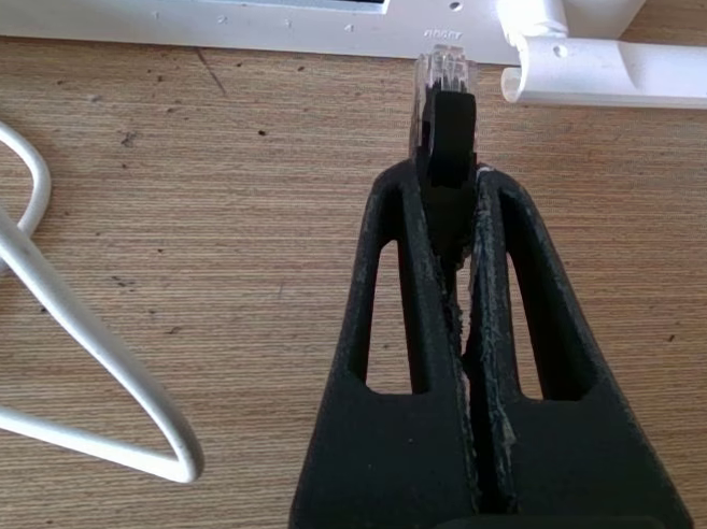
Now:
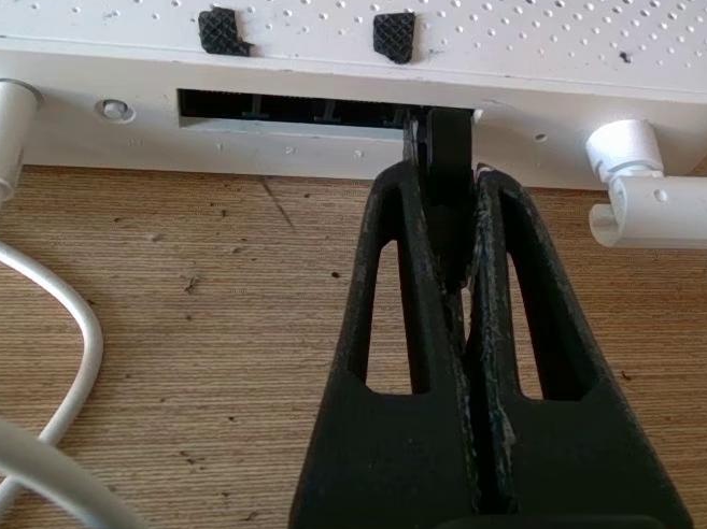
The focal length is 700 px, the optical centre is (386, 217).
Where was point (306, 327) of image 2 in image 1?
[231, 176]
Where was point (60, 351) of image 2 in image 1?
[6, 191]
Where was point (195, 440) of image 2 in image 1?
[126, 267]
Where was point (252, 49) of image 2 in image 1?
out of view
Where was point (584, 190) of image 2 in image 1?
[503, 65]
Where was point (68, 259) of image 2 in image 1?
[15, 115]
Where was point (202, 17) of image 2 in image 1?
out of view
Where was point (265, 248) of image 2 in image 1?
[198, 110]
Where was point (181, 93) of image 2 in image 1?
out of view
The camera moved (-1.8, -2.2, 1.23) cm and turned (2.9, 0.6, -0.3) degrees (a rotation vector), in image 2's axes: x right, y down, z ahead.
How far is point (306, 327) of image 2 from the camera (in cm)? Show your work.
Match in image 1: (231, 176)
Lens distortion: small
Corrected for the turn = (231, 176) rotated by (-2.9, -0.6, 0.3) degrees = (224, 211)
Disparity in y = 211 - 327 = -116 px
Pixels from centre = 211 - 217 = -6 px
Depth = (focal length · move down - pixels from centre · move ahead) / disparity = (700 · (-2.2) - (-6) · 1.23) / (-116) = (-1540 - (-7.38)) / (-116) = -1532.62 / (-116) = 13.2 cm
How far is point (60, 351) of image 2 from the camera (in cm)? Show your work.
Match in image 1: (6, 191)
Lens distortion: small
Corrected for the turn = (6, 191) rotated by (-2.9, -0.6, 0.3) degrees = (-3, 224)
Disparity in y = 224 - 351 = -127 px
Pixels from centre = 224 - 217 = 7 px
Depth = (focal length · move down - pixels from centre · move ahead) / disparity = (700 · (-2.2) - 7 · 1.23) / (-127) = (-1540 - 8.61) / (-127) = -1548.61 / (-127) = 12.2 cm
